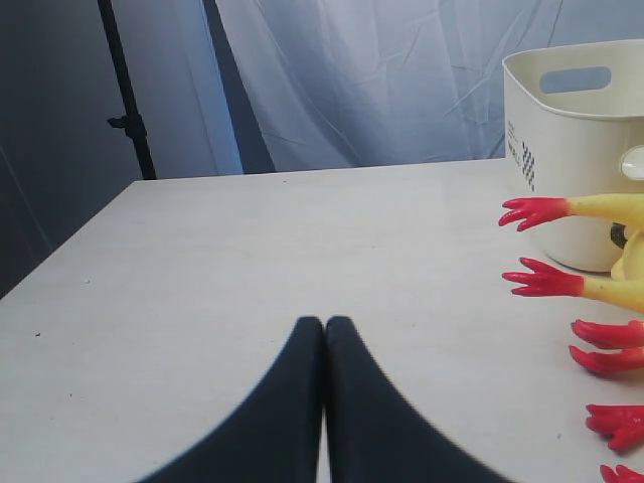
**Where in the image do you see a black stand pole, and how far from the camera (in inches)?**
(125,91), 32.8 inches

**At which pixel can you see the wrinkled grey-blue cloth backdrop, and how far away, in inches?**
(353,81), 31.2 inches

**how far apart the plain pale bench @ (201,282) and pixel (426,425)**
16.9 inches

